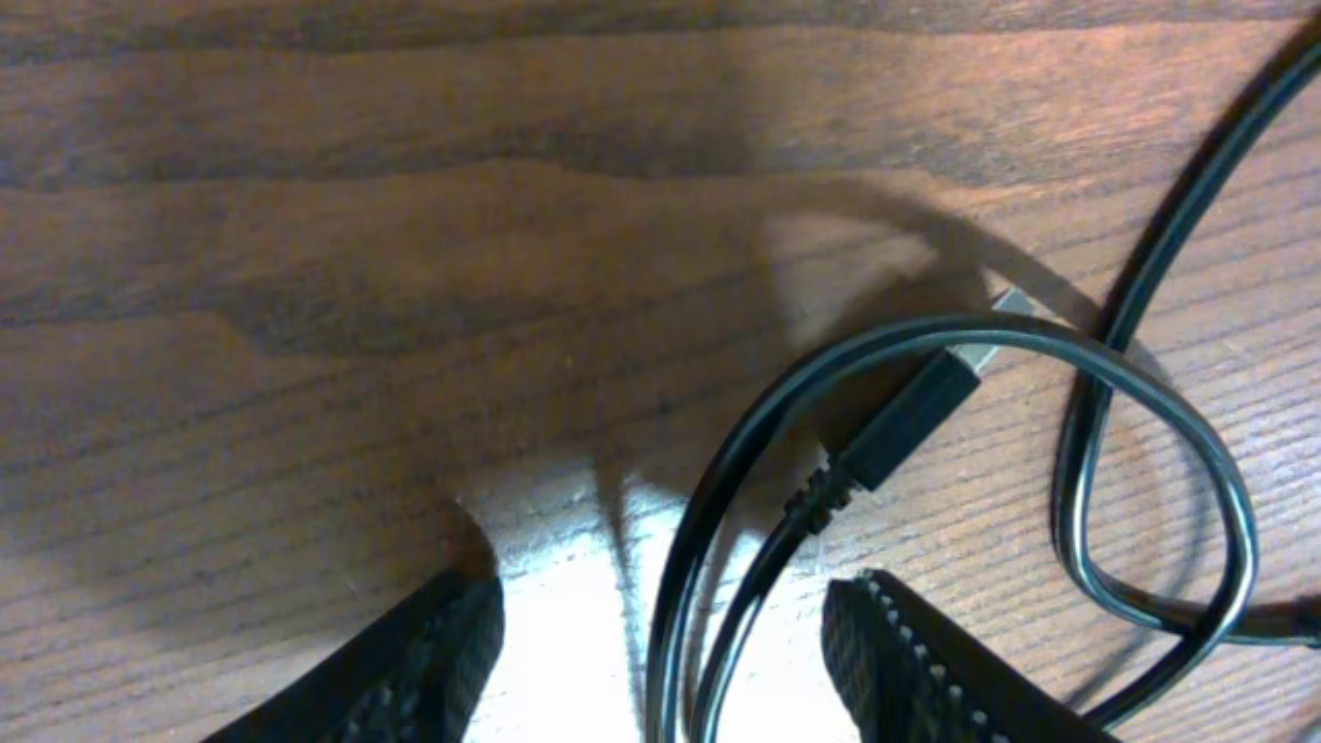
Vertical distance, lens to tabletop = 0.087 metres
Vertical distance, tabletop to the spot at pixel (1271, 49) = 0.000 metres
